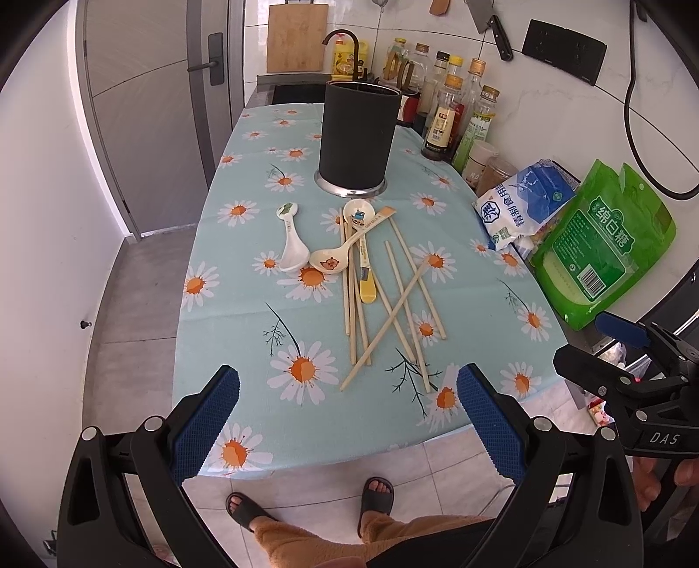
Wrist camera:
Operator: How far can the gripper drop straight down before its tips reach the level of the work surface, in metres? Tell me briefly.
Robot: The tips are 0.106 m up.
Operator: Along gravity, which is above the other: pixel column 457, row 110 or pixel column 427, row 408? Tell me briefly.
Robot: Pixel column 457, row 110 is higher.
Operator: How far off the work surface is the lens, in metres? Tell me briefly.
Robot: The camera is at 0.231 m.
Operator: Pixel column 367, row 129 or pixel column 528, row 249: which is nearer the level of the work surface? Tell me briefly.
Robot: It's pixel column 528, row 249.
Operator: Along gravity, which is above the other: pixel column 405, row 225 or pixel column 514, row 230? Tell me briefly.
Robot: It's pixel column 514, row 230.
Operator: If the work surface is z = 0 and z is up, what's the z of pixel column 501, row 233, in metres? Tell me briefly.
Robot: It's 0.021 m up.
